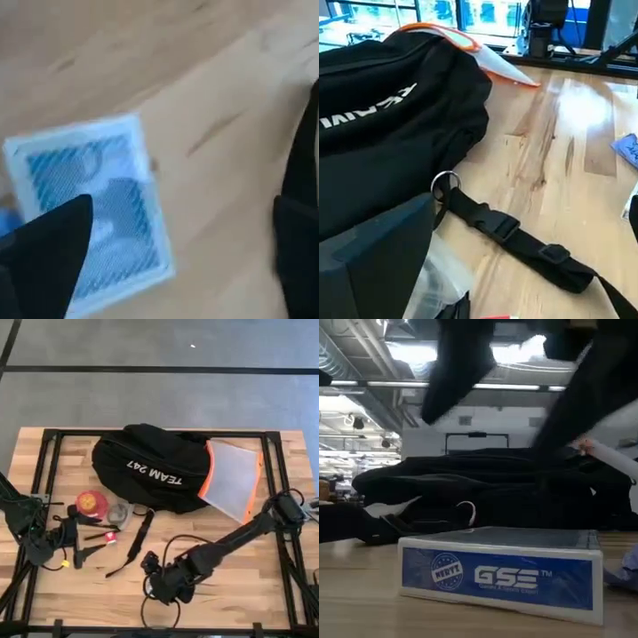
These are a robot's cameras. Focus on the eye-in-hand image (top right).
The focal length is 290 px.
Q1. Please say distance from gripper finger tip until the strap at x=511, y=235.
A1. 18 cm

